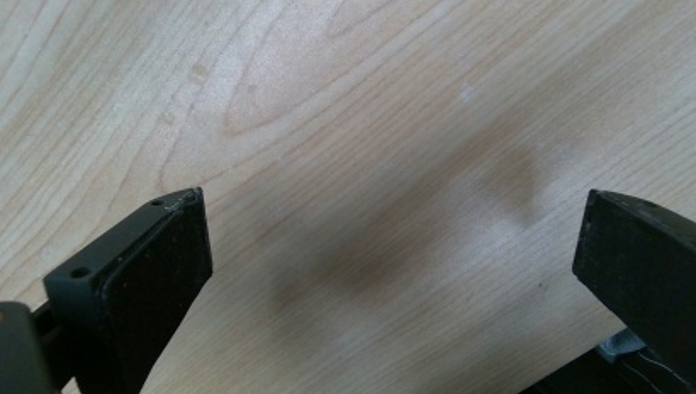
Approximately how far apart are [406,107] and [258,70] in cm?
4.3

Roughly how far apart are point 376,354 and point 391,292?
0.026 meters

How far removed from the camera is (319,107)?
4.12 inches

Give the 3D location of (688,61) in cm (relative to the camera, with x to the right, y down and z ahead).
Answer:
(8.9, -3.5, 9.4)

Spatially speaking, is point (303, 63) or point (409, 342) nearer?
point (303, 63)

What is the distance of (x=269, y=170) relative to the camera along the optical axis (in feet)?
0.366

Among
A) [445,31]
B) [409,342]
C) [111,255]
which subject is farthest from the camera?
[409,342]

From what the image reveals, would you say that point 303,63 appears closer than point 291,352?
Yes

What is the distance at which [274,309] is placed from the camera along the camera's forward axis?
0.128 m

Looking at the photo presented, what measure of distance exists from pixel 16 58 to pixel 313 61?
3.34 inches

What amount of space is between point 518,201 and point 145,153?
11.4cm

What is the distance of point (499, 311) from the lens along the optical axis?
121mm

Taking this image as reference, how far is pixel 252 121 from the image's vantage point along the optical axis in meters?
0.108

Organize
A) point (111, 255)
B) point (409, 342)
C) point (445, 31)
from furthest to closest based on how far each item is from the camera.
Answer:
1. point (409, 342)
2. point (445, 31)
3. point (111, 255)

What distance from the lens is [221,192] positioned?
0.378 feet

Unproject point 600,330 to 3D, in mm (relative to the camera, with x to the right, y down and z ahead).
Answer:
(83, 44, 120)

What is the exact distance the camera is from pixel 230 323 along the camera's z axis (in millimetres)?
131

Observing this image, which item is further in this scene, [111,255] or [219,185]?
[219,185]

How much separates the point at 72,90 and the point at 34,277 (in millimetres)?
70

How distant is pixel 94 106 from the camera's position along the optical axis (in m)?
0.110

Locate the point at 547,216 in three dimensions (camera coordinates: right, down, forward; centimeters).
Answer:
(6.0, 0.6, 11.0)

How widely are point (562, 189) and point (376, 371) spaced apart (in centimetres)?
8.8

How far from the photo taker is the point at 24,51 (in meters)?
0.104
